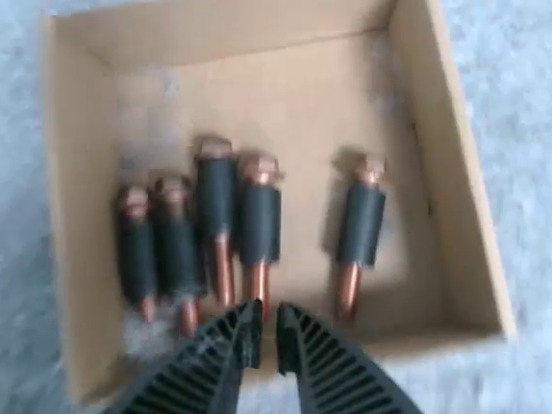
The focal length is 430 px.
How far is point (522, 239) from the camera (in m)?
0.198
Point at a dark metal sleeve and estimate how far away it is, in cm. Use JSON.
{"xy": [362, 220], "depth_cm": 18.8}
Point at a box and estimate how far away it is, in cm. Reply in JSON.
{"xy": [311, 82], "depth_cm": 21.4}
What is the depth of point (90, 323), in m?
0.164
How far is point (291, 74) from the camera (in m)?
0.215
